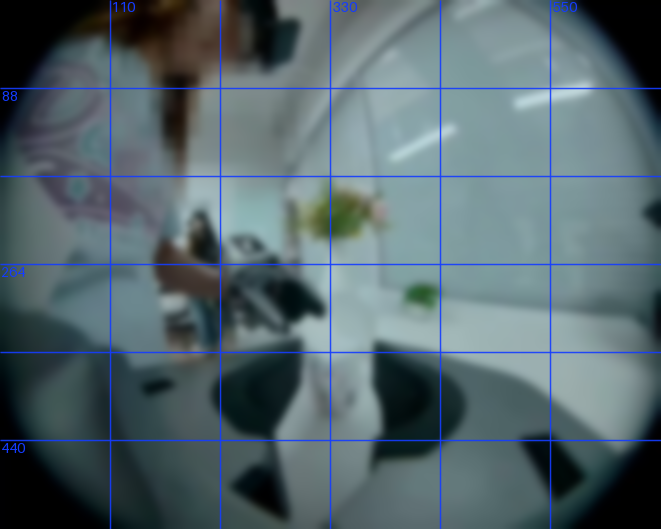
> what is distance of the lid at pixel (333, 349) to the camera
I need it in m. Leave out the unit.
0.119
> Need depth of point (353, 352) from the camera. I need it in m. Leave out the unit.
0.117
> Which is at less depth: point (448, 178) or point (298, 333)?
point (298, 333)
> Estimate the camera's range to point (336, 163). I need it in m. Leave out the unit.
1.036
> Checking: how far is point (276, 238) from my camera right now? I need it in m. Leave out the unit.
2.393
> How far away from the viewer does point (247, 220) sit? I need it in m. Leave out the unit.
2.188
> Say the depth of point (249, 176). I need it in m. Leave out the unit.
2.129
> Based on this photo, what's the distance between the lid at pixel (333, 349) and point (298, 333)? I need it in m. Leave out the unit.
0.193
